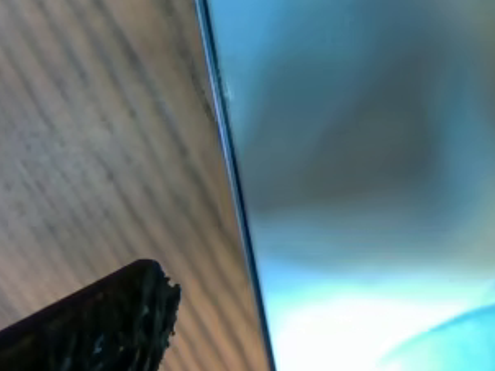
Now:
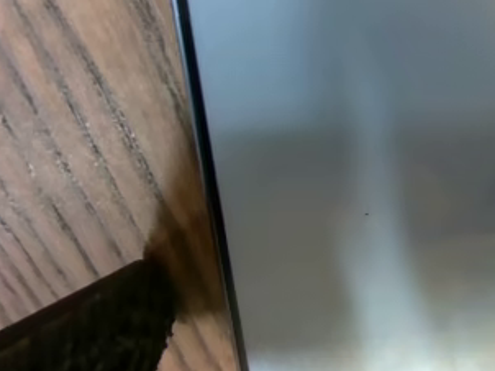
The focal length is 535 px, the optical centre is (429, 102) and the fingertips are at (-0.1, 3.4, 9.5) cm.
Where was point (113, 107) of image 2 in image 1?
[146, 78]
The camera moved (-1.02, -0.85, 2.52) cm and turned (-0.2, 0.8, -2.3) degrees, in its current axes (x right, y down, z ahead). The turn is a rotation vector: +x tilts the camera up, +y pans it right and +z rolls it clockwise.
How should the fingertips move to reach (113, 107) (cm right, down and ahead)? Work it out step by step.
In image 1: (146, 78)
Lens distortion: small
With the camera's turn undone = (146, 78) rotated by (0.2, -0.8, 2.3) degrees = (138, 64)
Parallax in y = 64 − 107 = -43 px
Pixels from centre = 64 − 102 = -38 px
Depth = (focal length × move down − pixels from centre × move ahead) / parallax = (535 × (-0.85) − (-38) × 2.52) / (-43) = (-454.75 − (-95.76)) / (-43) = -358.99 / (-43) = 8.3 cm
Right of the camera = (x − centre x) × depth / focal length = (113 − 429) × 8.3 / 535 = -4.9 cm
Down from the camera = (y − centre y) × depth / focal length = (107 − 102) × 8.3 / 535 = 0.1 cm
Offset = (right, down, depth) − fingertips = (-4.9, 0.1, 8.3) − (-0.1, 3.4, 9.5) = (-4.8, -3.3, -1.2) cm
Is that point where the fingertips would close? no
